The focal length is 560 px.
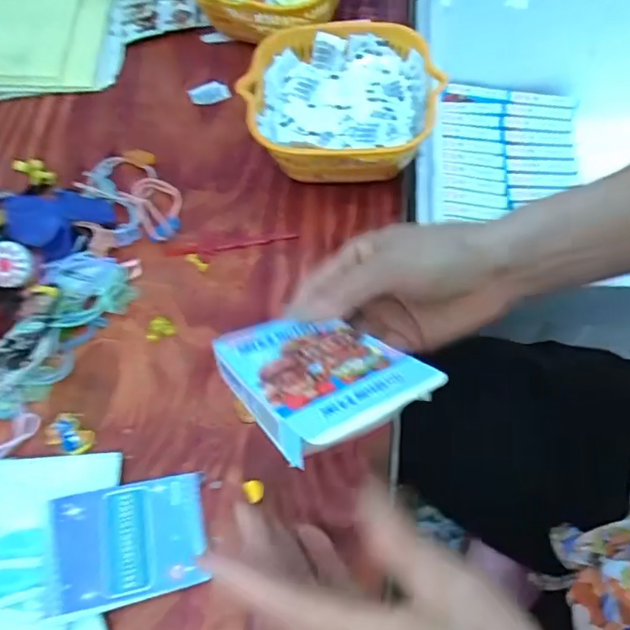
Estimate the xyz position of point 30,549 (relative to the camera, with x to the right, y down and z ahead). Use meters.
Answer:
(-0.160, 0.132, 0.322)

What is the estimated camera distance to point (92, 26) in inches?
21.06

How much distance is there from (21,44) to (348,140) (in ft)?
1.087

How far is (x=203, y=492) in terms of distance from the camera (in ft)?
1.127

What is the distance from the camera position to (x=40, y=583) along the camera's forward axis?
31.3 centimetres

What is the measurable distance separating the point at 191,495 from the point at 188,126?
312 mm

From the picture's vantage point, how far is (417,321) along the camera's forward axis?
0.325 m

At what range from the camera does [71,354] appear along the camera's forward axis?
39.2cm

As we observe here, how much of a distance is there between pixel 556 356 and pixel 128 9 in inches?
20.68

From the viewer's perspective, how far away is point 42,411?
1.225 ft

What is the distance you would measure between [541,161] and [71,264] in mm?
585

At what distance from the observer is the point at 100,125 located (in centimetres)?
49.3

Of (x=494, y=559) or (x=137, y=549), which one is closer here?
(x=137, y=549)

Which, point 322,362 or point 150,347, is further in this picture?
point 150,347

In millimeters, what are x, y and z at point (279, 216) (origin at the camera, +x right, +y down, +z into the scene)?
(-27, -77, 433)

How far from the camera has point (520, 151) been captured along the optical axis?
0.722m

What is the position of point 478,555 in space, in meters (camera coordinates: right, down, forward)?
(0.146, 0.213, 0.493)

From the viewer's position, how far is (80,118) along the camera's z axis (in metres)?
0.498

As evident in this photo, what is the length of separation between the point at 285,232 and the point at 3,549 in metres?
0.268

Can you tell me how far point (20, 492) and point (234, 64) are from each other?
0.400 meters

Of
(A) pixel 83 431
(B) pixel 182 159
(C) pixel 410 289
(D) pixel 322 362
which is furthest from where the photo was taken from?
(B) pixel 182 159

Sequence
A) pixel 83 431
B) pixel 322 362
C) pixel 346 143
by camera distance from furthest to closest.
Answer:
pixel 346 143 > pixel 83 431 > pixel 322 362

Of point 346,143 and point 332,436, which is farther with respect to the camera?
point 346,143
